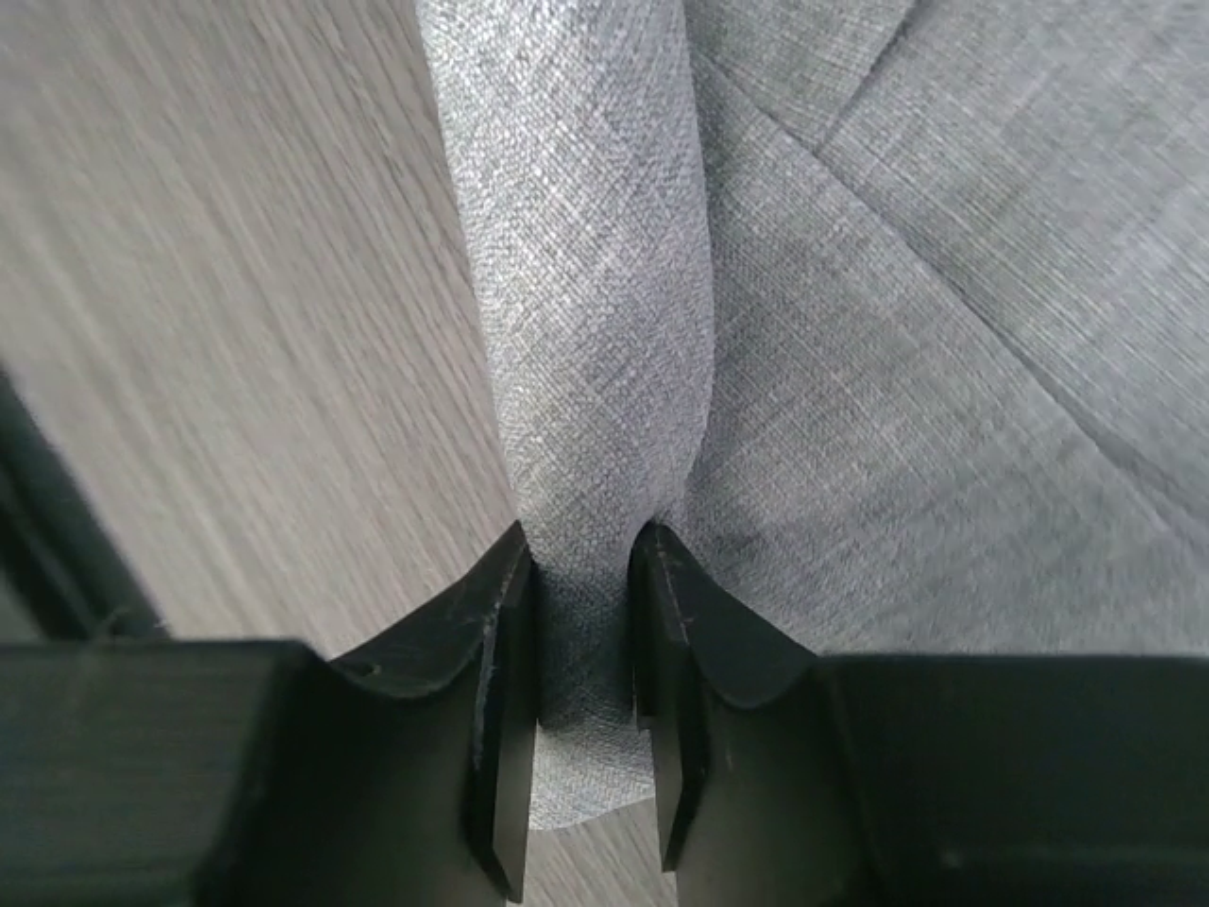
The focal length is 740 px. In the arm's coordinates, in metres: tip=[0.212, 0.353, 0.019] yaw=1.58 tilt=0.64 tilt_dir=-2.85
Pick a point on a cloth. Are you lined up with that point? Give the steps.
Cloth: pixel (841, 278)
Where the gripper would land, going straight down: (593, 541)
Gap right in the image ≈ 0.043 m
Gap up in the image ≈ 0.053 m
Image right, in the arm's axes = (cos(yaw), sin(yaw)) = (cos(1.58), sin(1.58)) = (-0.009, 1.000)
Image up, in the arm's axes = (-sin(yaw), cos(yaw)) = (-1.000, -0.009)
Move = gap right × image right + gap up × image up = 0.043 × (-0.009, 1.000) + 0.053 × (-1.000, -0.009) = (-0.053, 0.043) m
Goal = tip + move = (0.212, 0.353) + (-0.053, 0.043) = (0.159, 0.396) m
Distance to move = √((-0.053)² + 0.043²) = 0.068 m
Lined up (within 0.02 m)? 0.068 ≥ 0.02, so no
